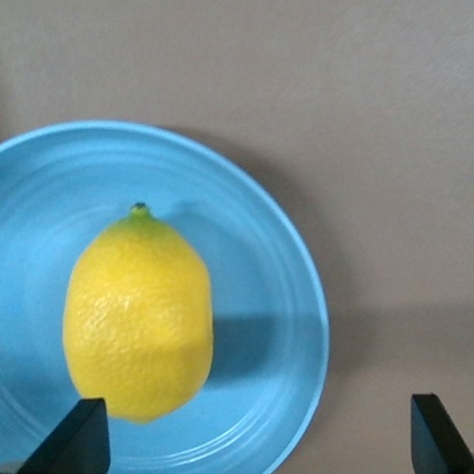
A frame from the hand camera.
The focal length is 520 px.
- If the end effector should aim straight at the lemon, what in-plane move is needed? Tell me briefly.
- Adjust 49 mm left and 18 mm up.
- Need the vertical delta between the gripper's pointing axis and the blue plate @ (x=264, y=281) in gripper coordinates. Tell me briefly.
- 19 mm up relative to the gripper axis.
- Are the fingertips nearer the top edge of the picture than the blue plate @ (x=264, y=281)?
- No.
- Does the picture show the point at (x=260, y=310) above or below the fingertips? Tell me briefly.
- The point at (x=260, y=310) appears above the fingertips in the picture.
